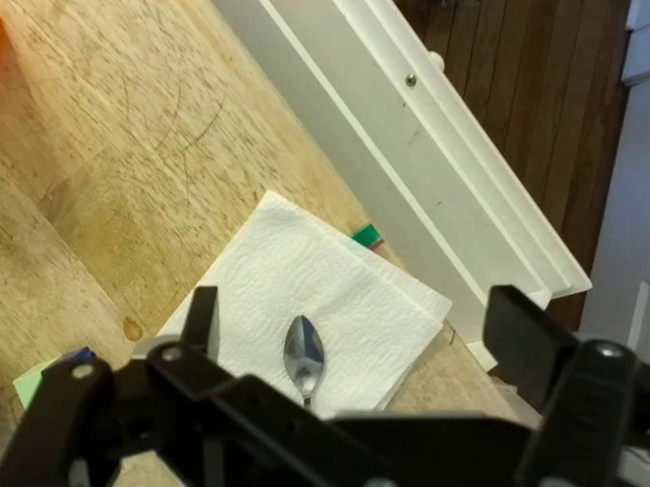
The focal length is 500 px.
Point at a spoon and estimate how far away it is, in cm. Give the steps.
Position in the image: (304, 354)
Edges: (283, 364), (325, 359)
Size in the image = √((325 - 283)² + (364 - 359)²) = 42 px
Real size ≈ 2.7 cm
Depth = focal length · real size / size in the image = 500 · 2.7 / 42 = 32.1 cm
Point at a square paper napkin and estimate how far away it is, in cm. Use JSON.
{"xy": [338, 284], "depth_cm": 32.1}
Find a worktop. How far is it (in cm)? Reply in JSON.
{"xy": [115, 135], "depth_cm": 32.5}
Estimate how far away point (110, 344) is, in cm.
34.1
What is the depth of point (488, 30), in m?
1.172
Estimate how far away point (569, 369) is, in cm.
10.1
